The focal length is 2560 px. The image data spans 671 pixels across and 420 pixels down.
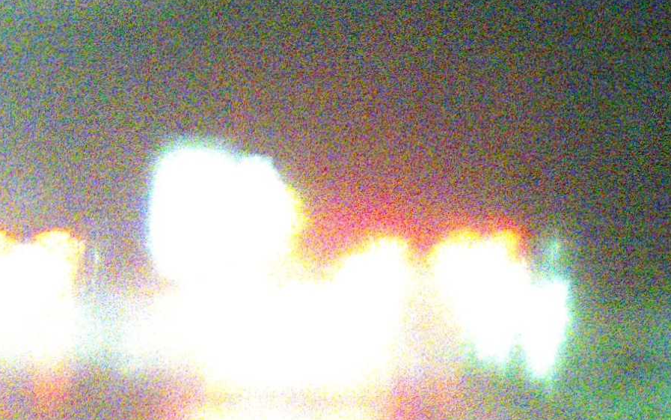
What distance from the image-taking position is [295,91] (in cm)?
7512

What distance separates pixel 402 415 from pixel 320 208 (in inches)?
2028

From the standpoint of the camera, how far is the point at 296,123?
75.0 m

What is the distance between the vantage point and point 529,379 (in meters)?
28.9

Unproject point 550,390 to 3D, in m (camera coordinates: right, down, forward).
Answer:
(2.31, 1.92, 27.36)

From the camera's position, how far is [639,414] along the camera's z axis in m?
22.3

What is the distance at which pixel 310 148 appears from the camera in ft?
246

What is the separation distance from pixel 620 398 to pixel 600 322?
3.87m

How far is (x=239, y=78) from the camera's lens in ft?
247

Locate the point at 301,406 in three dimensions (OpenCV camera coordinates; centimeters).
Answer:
(-31, 181, 2371)

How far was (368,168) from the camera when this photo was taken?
247 feet

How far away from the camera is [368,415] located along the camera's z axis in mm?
23720

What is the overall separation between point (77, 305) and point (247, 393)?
26.0 meters

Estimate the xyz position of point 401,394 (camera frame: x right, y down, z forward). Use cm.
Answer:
(61, 170, 2379)

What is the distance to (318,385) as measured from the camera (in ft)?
77.5
